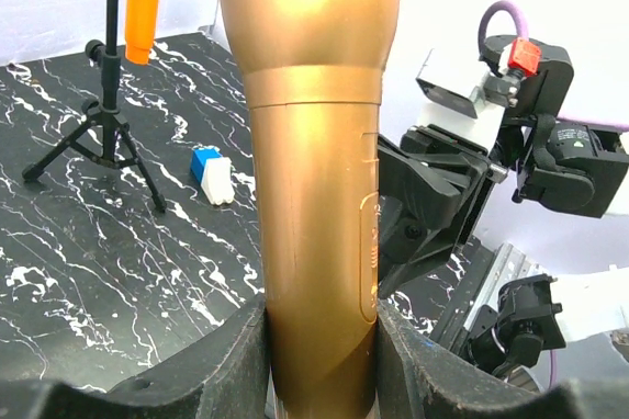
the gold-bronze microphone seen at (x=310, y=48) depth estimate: 95 millimetres
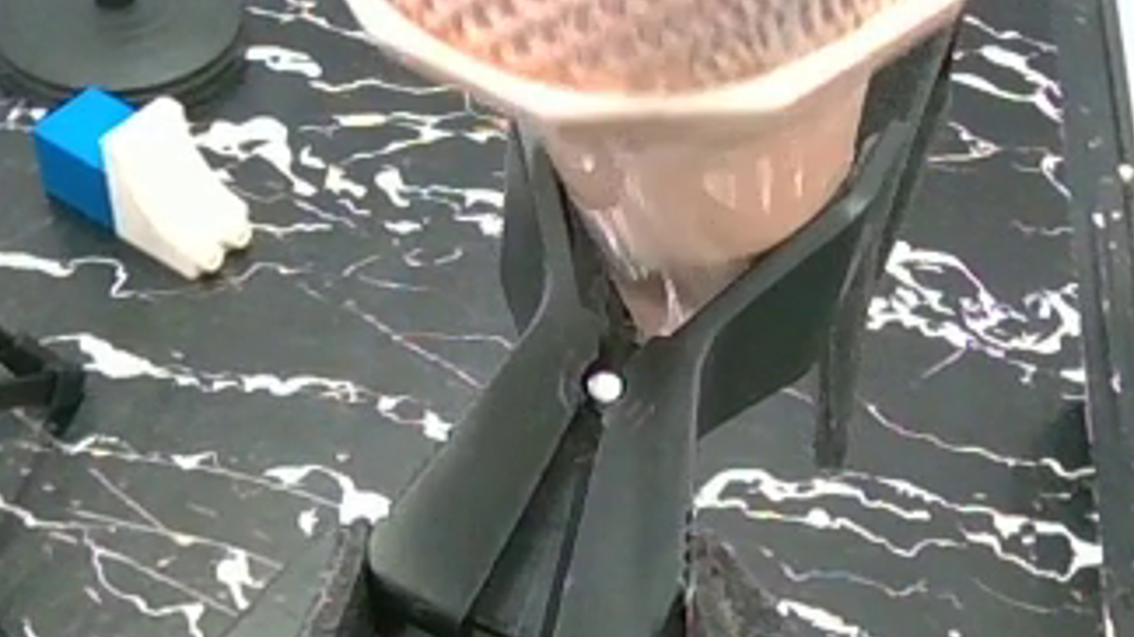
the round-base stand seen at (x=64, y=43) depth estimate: 564 millimetres
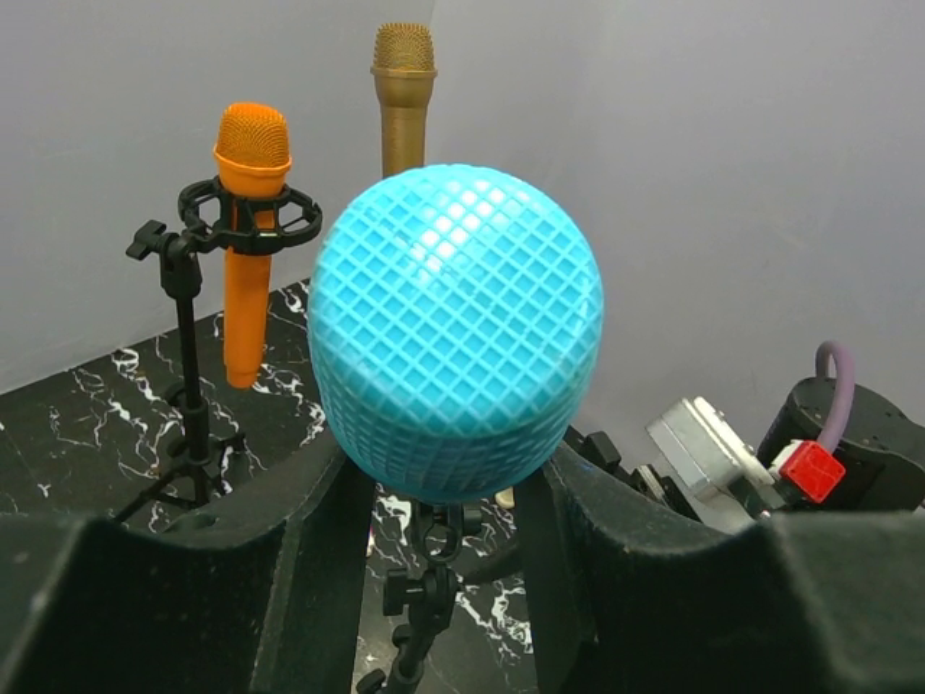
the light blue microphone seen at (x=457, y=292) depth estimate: 67 millimetres
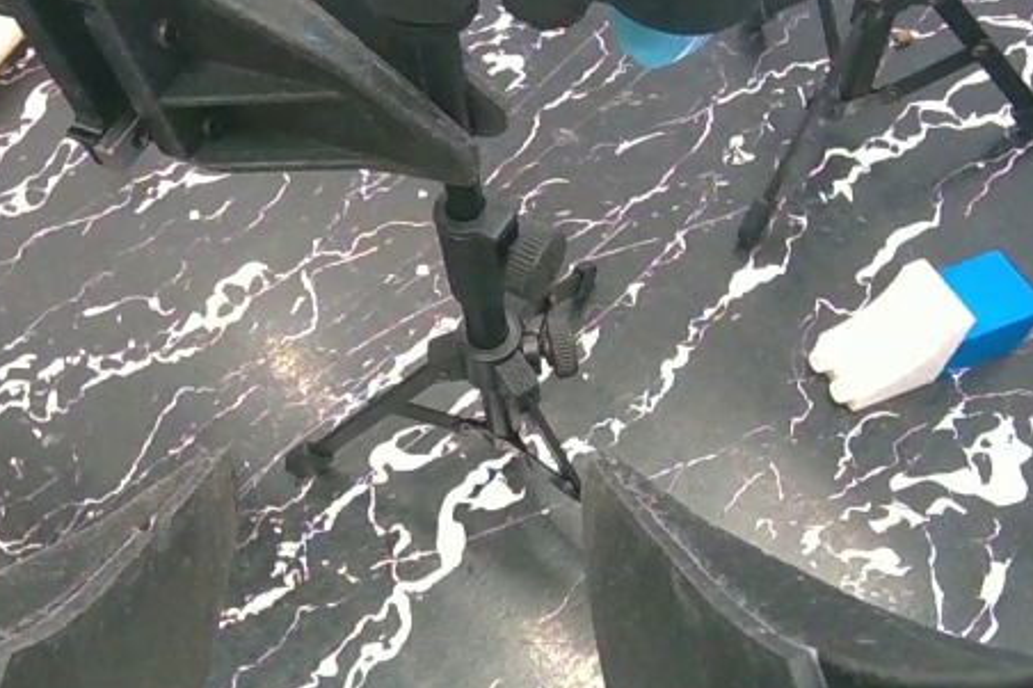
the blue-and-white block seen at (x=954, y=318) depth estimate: 336 millimetres
